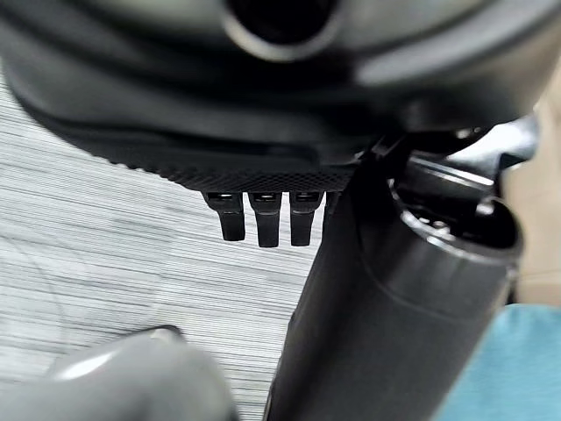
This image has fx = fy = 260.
The distance from the camera to the surface at x=372, y=299 is six centimetres.
Of the pair the surface at x=532, y=373 and the surface at x=154, y=167, the one farther out is the surface at x=532, y=373.
The camera depth at the surface at x=379, y=263 is six centimetres.
The Euclidean distance from the surface at x=159, y=186 to the surface at x=95, y=172 measures thirteen centimetres.
The Euclidean distance from the surface at x=154, y=167 to the surface at x=372, y=299 measures seven centimetres.
The range from the camera to the surface at x=159, y=186 is fifty-seven centimetres.
The z-distance from the camera to the surface at x=542, y=393 is forty centimetres.
